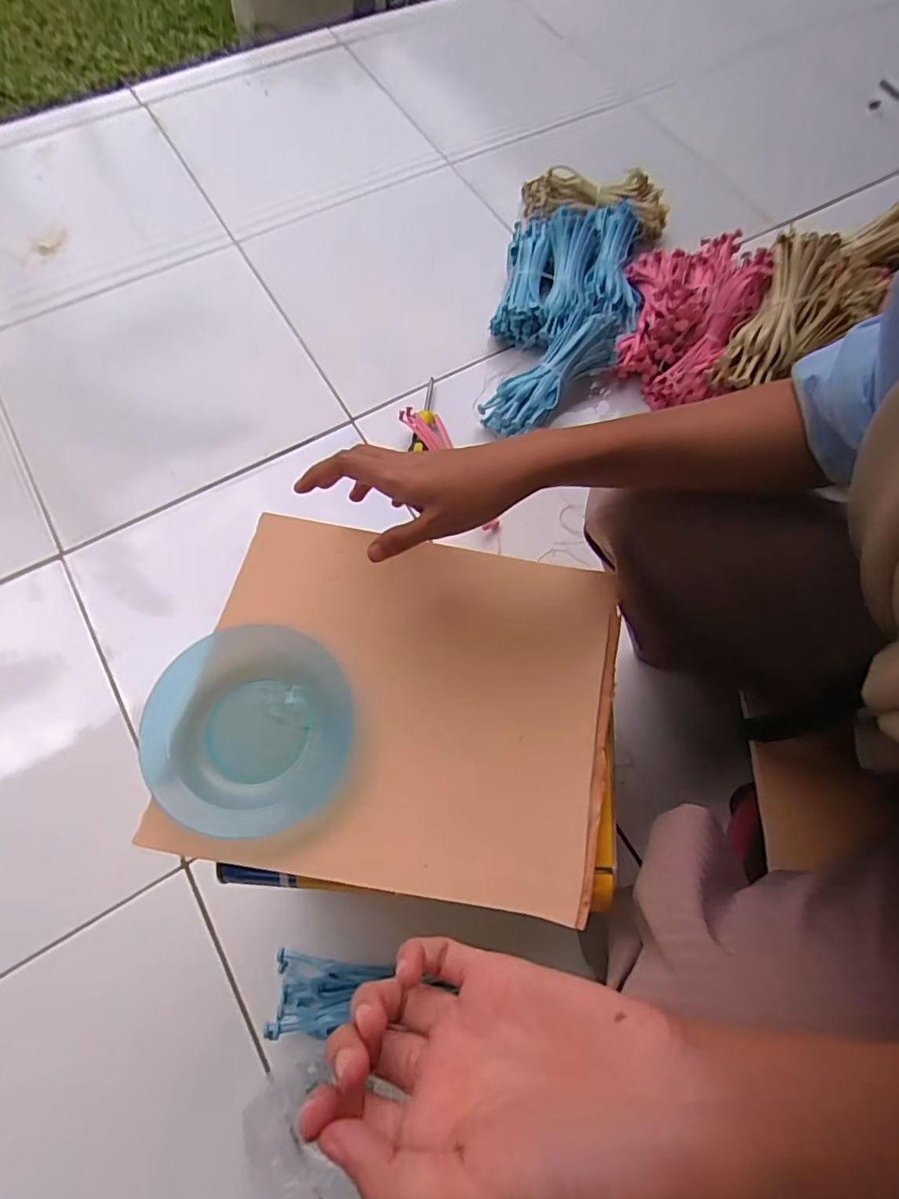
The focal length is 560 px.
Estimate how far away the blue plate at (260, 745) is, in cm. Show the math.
Edge pixels: (137, 732), (355, 732)
Physical size ≈ 14.0 cm
Size in the image = 355 - 137 = 218 px
Depth = focal length × physical size / size in the image = 560 × 14.0 / 218 = 36.0 cm
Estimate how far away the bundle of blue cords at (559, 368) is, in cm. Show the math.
Edge pixels: (492, 435), (617, 315)
Physical size ≈ 23.1 cm
Size in the image = √((617 - 492)² + (435 - 315)²) = 173 px
Depth = focal length × physical size / size in the image = 560 × 23.1 / 173 = 74.8 cm
